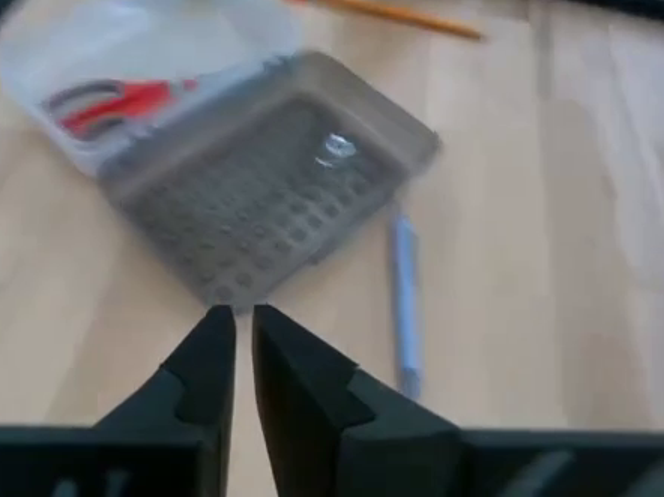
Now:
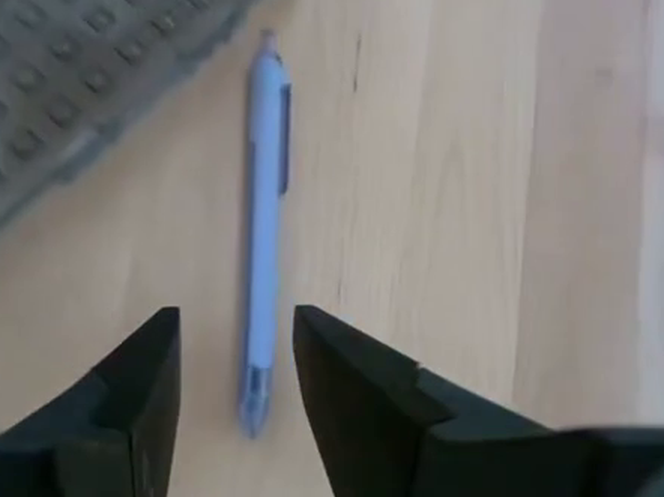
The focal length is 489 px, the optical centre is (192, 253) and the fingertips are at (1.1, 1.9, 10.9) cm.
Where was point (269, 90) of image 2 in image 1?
[404, 233]
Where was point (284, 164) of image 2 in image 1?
[414, 274]
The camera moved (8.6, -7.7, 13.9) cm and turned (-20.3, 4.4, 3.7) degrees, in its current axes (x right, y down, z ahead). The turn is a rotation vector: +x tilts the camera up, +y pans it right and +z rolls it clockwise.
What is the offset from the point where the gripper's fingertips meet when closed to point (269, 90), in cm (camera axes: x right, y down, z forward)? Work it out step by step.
Match in image 1: (404, 233)
Lens distortion: small
Without the rotation = (404, 233) rotated by (20.3, -4.4, -3.7) degrees = (369, 39)
Disparity in x = 369 − 269 = 100 px
Pixels from centre = 369 − 192 = 177 px
Depth = (focal length × move right − pixels from centre × move ahead) / disparity = (489 × 8.6 − 177 × 13.9) / 100 = (4205.4 − 2460.3) / 100 = 1745.1 / 100 = 17.5 cm
Right of the camera = (x − centre x) × depth / focal length = (269 − 192) × 17.5 / 489 = 2.8 cm
Down from the camera = (y − centre y) × depth / focal length = (90 − 253) × 17.5 / 489 = -5.8 cm
Offset = (right, down, depth) − fingertips = (2.8, -5.8, 17.5) − (1.1, 1.9, 10.9) = (1.7, -7.7, 6.6) cm
Between the fingers? no
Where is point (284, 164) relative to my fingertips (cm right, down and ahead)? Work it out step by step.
Match in image 1: (414, 274)
Lens distortion: small
Without the rotation = (414, 274) rotated by (20.3, -4.4, -3.7) degrees = (376, 84)
Disparity in x = 376 − 284 = 92 px
Pixels from centre = 376 − 192 = 184 px
Depth = (focal length × move right − pixels from centre × move ahead) / disparity = (489 × 8.6 − 184 × 13.9) / 92 = (4205.4 − 2557.6) / 92 = 1647.8 / 92 = 17.9 cm
Right of the camera = (x − centre x) × depth / focal length = (284 − 192) × 17.9 / 489 = 3.4 cm
Down from the camera = (y − centre y) × depth / focal length = (164 − 253) × 17.9 / 489 = -3.3 cm
Offset = (right, down, depth) − fingertips = (3.4, -3.3, 17.9) − (1.1, 1.9, 10.9) = (2.3, -5.2, 7.0) cm
Between the fingers? no
